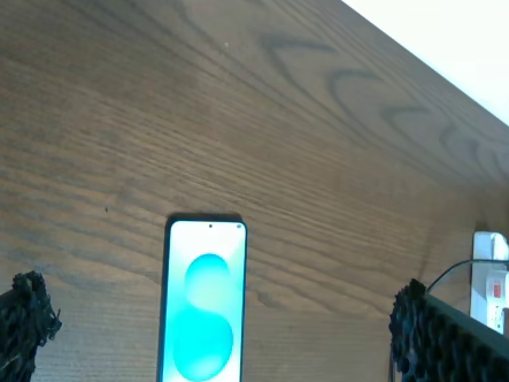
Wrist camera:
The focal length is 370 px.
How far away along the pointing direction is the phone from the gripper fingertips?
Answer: The phone is 0.169 m ahead.
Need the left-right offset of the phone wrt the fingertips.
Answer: Close to 0.014 m left.
